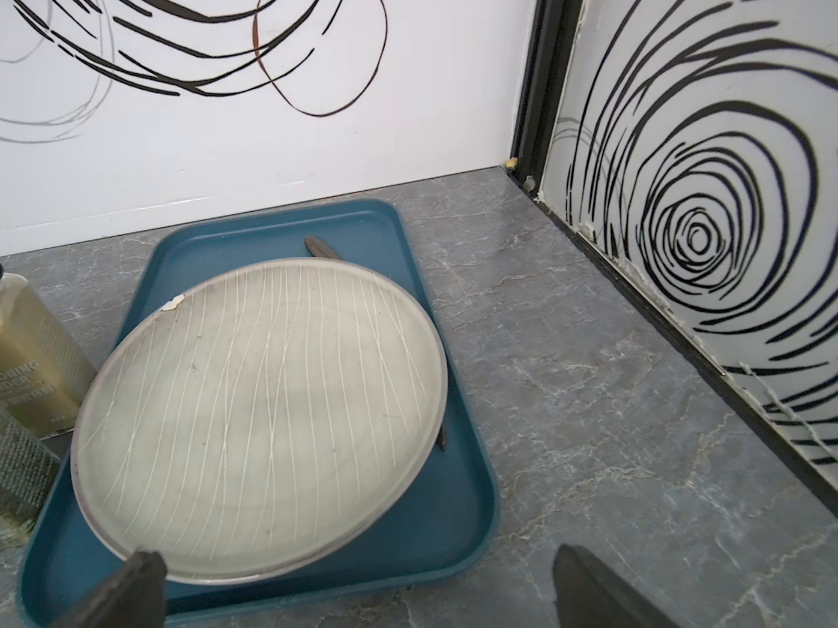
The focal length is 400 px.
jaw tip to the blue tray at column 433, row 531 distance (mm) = 102
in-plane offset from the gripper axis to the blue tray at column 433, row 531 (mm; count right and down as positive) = [32, 70]
